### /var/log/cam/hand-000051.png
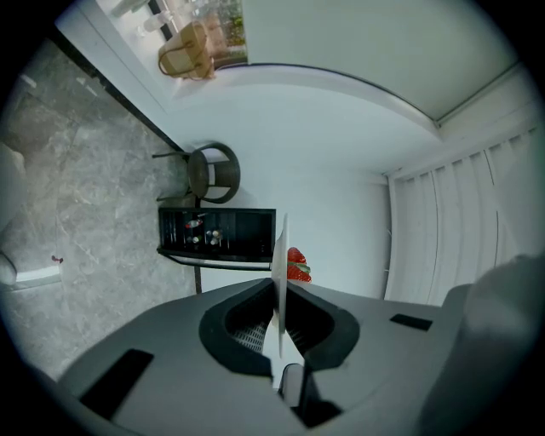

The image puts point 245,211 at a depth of 0.951 m.
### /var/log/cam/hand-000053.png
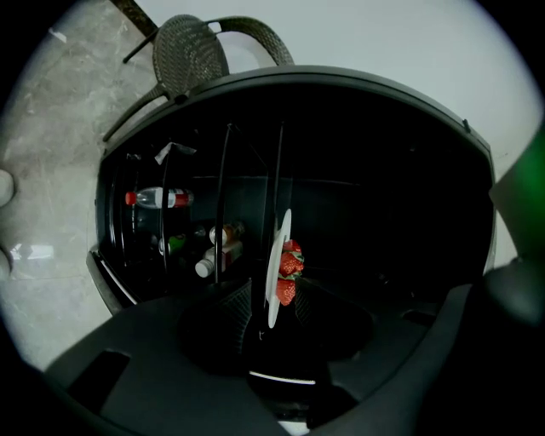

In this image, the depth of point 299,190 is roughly 0.361 m.
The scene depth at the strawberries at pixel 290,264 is 0.156 m.
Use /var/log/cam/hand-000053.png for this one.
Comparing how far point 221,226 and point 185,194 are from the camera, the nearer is point 221,226.
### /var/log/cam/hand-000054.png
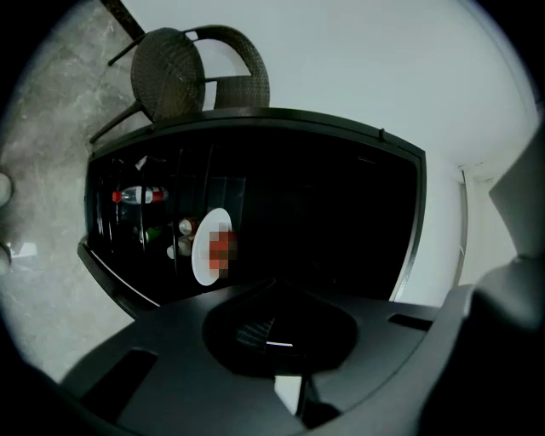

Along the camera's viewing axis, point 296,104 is 0.585 m out.
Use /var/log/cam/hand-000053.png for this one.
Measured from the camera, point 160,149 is 0.195 m away.
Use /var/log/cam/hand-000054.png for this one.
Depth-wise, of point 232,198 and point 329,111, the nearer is point 232,198.
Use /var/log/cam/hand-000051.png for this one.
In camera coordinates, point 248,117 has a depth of 0.758 m.
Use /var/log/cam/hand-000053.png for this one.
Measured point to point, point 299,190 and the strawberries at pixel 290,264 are 0.251 m apart.
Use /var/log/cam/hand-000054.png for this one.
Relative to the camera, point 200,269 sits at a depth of 0.188 m.
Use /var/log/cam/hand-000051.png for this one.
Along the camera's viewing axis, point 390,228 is 1.534 m out.
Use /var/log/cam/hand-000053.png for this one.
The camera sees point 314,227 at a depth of 0.356 m.
